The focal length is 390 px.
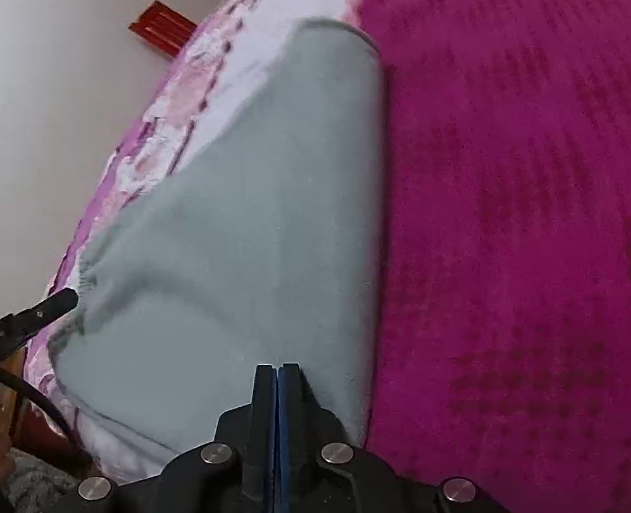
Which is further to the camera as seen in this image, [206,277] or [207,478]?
[206,277]

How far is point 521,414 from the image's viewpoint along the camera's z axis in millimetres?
74

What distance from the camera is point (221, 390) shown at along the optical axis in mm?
143

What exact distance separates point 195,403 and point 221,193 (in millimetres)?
102

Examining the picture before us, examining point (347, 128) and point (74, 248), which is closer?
point (347, 128)

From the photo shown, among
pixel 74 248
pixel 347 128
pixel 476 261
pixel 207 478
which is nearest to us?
pixel 207 478

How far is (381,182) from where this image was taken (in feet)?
0.469

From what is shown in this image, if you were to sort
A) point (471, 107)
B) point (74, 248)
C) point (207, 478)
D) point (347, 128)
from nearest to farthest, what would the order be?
1. point (207, 478)
2. point (471, 107)
3. point (347, 128)
4. point (74, 248)

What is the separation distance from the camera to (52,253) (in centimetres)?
140.1

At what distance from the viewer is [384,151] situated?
0.495 feet

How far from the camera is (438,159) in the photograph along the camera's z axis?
0.129m

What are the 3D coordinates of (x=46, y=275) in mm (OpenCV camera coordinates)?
(-1137, 67, 1367)

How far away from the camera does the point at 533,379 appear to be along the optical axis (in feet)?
0.250

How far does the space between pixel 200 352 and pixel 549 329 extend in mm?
138

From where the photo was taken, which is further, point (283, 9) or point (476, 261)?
point (283, 9)

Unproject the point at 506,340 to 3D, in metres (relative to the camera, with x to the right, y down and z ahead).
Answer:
(0.047, 0.020, 0.086)

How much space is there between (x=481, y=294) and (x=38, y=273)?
173.2 centimetres

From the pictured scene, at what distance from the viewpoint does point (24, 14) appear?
4.359ft

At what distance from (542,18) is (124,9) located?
8.259 ft

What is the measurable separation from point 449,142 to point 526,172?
34mm

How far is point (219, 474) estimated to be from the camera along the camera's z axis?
6.9 cm

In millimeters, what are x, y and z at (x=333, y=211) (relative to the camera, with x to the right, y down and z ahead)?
(7, -16, 138)

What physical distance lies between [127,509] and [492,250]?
108mm
